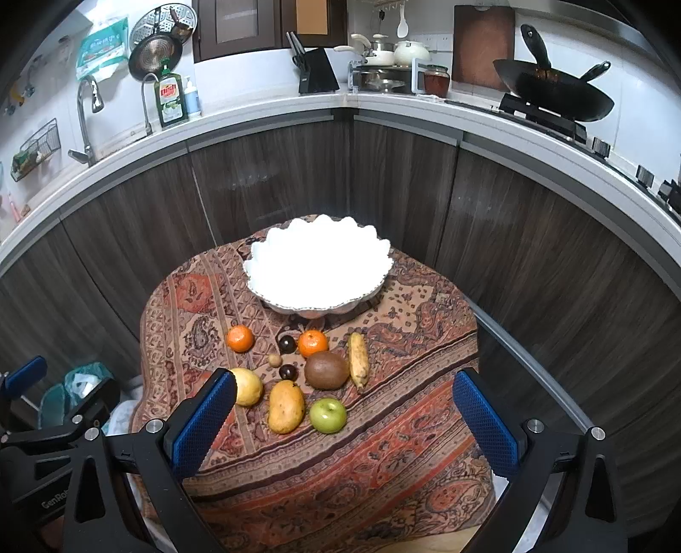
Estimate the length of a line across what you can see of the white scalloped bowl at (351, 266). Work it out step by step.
True span ≈ 27.1 cm
Opposite edges: (248, 278), (388, 254)
Span in pixels = √((388 − 248)² + (278 − 254)²) = 142 px
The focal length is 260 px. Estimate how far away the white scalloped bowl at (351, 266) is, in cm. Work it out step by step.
Distance from the camera = focal length × true span ÷ span in pixels = 260 × 27.1 ÷ 142 = 49.6 cm
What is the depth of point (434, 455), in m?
0.282
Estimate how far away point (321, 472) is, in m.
0.278
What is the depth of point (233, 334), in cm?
39.9
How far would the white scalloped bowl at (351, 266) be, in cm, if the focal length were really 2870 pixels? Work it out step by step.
Distance from the camera = focal length × true span ÷ span in pixels = 2870 × 27.1 ÷ 142 = 547.7 cm
